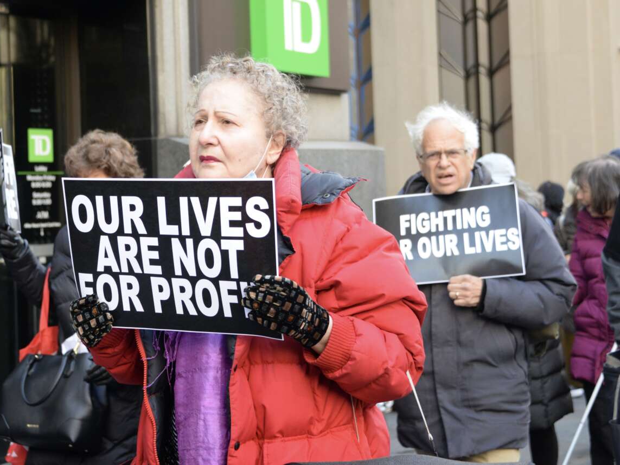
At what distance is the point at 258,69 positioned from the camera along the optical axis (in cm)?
259

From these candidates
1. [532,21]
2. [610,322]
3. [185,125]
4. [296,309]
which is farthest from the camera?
[532,21]

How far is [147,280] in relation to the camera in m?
2.48

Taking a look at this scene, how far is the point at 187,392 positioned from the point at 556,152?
10.9m

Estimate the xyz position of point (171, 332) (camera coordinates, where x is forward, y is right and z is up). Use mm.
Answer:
(2597, -394, -284)

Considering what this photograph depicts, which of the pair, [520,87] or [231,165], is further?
[520,87]

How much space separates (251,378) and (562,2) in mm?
11431

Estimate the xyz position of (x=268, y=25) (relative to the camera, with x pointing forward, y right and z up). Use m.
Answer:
(5.94, -0.27, 1.35)

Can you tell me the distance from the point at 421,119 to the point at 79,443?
7.01 feet

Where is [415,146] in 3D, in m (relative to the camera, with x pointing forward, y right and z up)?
(4.32, 0.50, 0.41)

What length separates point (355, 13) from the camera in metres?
11.2

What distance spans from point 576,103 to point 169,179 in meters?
11.0

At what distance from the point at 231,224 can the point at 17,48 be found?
13.3 ft

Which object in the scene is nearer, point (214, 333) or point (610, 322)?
point (214, 333)

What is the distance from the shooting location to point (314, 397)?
2428 millimetres

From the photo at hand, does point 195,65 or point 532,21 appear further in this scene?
point 532,21

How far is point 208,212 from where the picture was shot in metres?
2.35

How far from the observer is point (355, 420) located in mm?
2484

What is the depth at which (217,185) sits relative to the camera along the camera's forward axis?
2.32m

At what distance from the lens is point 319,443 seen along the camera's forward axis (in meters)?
2.39

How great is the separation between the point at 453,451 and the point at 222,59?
2.13 m

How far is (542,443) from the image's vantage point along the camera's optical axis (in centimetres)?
491

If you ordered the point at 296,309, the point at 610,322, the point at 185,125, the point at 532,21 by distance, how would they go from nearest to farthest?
the point at 296,309, the point at 610,322, the point at 185,125, the point at 532,21
